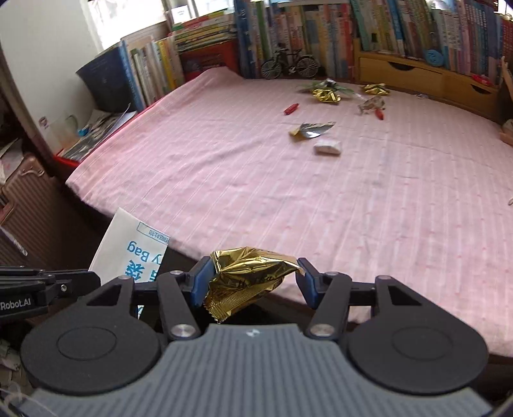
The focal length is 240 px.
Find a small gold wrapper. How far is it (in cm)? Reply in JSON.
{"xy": [248, 272], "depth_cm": 12.9}
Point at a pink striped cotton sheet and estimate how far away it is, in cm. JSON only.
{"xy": [412, 201], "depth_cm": 25.6}
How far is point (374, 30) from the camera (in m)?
0.455
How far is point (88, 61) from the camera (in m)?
0.538
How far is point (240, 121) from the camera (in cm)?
47.0
